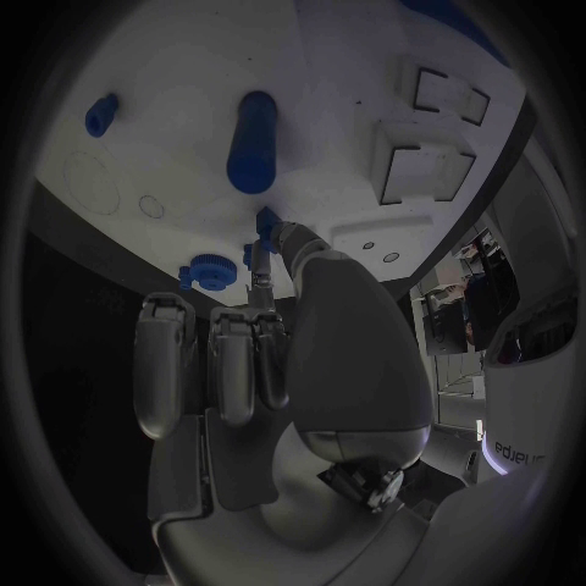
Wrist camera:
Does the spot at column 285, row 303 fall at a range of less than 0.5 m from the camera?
Yes.

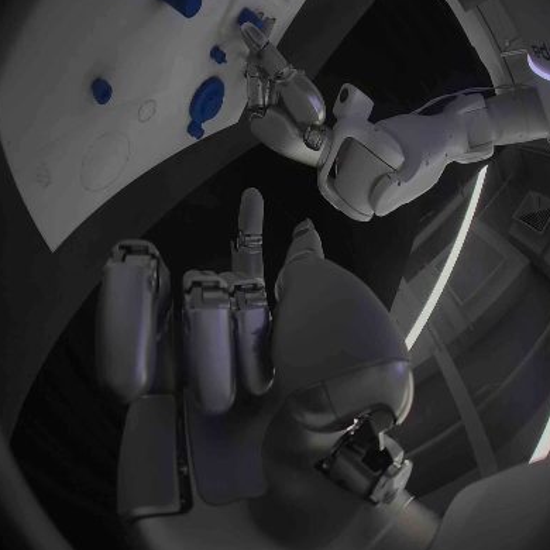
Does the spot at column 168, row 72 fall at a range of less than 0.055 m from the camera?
No.

